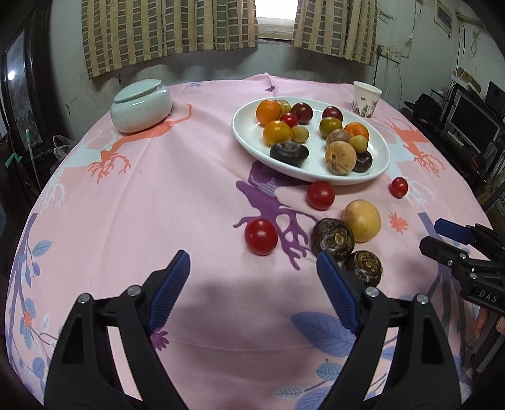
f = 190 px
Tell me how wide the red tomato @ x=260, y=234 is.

0.028 m.

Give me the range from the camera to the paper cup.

0.326 m.

